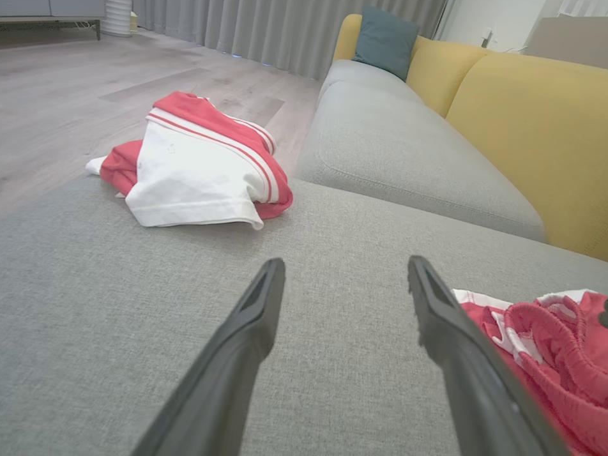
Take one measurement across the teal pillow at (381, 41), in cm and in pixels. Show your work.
Physical size: about 43.4 cm
Endpoints: (358, 36), (411, 49)
Apparent size = sqrt((411 - 358)^2 + (49 - 36)^2) = 55 px
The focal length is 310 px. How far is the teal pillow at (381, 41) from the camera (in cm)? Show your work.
Depth = focal length * physical size / apparent size = 310 * 43.4 / 55 = 244.6 cm
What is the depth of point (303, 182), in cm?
44.1
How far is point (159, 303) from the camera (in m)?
0.208
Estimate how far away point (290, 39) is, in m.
3.221
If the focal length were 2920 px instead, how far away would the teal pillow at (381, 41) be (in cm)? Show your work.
Depth = focal length * physical size / apparent size = 2920 * 43.4 / 55 = 2304.1 cm
